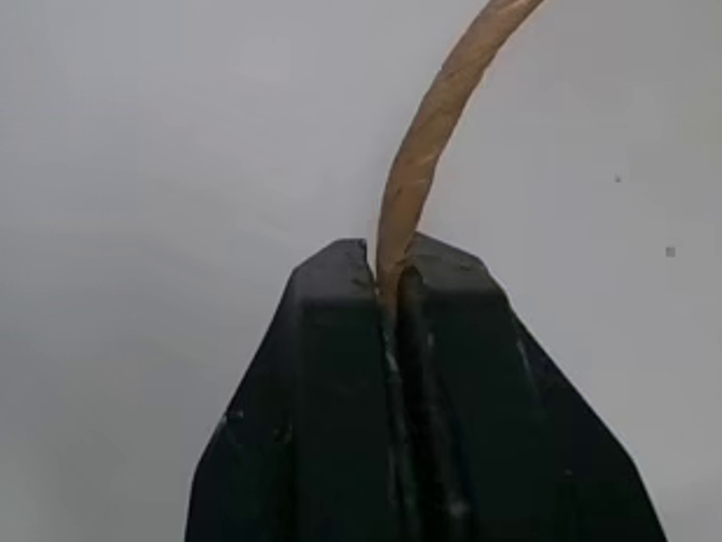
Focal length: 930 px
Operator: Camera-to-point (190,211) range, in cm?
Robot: About 11.3 centimetres.
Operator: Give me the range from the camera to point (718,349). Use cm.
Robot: 12.2 centimetres from the camera.
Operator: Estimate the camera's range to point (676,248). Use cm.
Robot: The depth is 12.1 centimetres.
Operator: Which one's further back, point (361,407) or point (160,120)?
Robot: That would be point (160,120).
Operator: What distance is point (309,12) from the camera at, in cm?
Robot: Approximately 11.7 centimetres.
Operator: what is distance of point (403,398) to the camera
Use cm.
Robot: Depth: 7.6 centimetres.
